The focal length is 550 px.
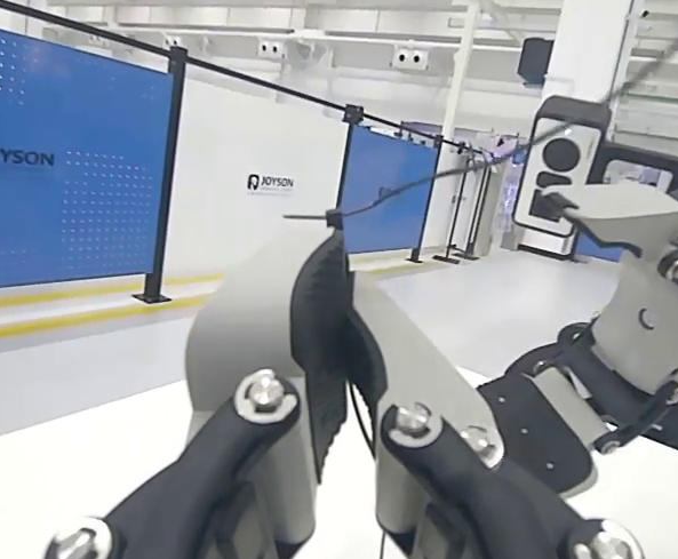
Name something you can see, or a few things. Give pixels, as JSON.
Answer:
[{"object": "zip tie", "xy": [668, 47]}]

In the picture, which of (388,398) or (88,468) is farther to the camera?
(88,468)

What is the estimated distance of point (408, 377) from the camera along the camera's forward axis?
101 millimetres

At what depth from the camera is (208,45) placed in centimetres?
581.5

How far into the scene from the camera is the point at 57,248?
2171 mm

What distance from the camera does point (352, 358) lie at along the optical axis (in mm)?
117

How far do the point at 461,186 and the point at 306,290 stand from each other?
5.00m

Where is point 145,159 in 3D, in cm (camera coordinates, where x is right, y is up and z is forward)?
(-84.3, 52.7, 237.3)

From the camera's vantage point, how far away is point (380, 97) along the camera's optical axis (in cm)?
576.8

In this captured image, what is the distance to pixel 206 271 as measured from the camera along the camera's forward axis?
9.774 ft

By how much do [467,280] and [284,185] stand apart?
1.76 m

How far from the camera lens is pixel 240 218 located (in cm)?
306.3

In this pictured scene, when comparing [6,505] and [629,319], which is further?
[6,505]

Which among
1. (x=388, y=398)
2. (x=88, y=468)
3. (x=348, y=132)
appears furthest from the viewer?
(x=348, y=132)

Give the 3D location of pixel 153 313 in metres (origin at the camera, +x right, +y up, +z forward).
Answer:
(-0.855, -0.158, 2.526)

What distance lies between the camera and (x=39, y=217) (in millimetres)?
2070

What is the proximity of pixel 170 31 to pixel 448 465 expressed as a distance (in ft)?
21.51

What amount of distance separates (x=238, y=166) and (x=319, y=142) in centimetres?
69.4
